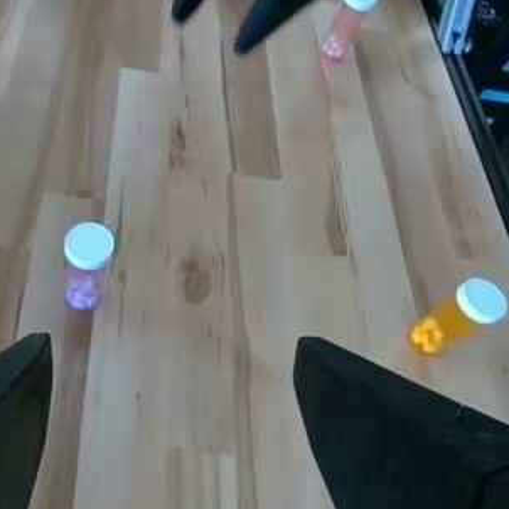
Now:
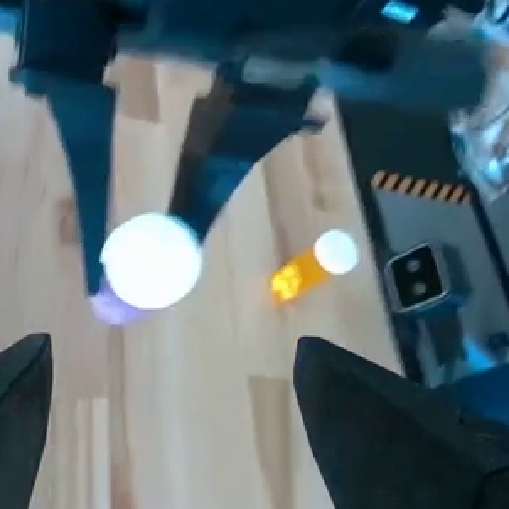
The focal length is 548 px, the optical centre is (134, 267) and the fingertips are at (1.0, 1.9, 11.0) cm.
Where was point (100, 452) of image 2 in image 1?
out of view
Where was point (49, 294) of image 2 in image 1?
[175, 352]
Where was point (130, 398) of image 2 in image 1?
[258, 456]
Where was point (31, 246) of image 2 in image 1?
[157, 306]
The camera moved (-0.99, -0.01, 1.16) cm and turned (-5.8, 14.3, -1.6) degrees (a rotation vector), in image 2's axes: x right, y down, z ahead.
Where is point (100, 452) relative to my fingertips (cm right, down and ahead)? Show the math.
Same point in image 1: out of view, so can't triangulate
Depth ≈ 30.3 cm
Right of the camera = (x - centre x) · depth / focal length = (100 - 134) · 30.3 / 548 = -1.9 cm
Down from the camera = (y - centre y) · depth / focal length = (452 - 267) · 30.3 / 548 = 10.2 cm
Offset = (right, down, depth) - fingertips = (-1.9, 10.2, 30.3) - (1.0, 1.9, 11.0) = (-2.9, 8.3, 19.3) cm
Between the fingers? no
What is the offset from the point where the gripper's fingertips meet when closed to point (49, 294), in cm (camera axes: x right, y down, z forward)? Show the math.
Same point in image 1: (175, 352)
Lens distortion: small
Corrected for the turn = (175, 352) rotated by (5.8, -14.3, 1.6) degrees = (36, 296)
Parallax in x = 36 - 49 = -13 px
Pixels from centre = 36 - 134 = -98 px
Depth = (focal length · move right - pixels from centre · move ahead) / parallax = (548 · (-0.99) - (-98) · 1.16) / (-13) = (-542.52 - (-113.68)) / (-13) = -428.84 / (-13) = 33.0 cm
Right of the camera = (x - centre x) · depth / focal length = (49 - 134) · 33.0 / 548 = -5.1 cm
Down from the camera = (y - centre y) · depth / focal length = (294 - 267) · 33.0 / 548 = 1.6 cm
Offset = (right, down, depth) - fingertips = (-5.1, 1.6, 33.0) - (1.0, 1.9, 11.0) = (-6.1, -0.3, 22.0) cm
Between the fingers? no
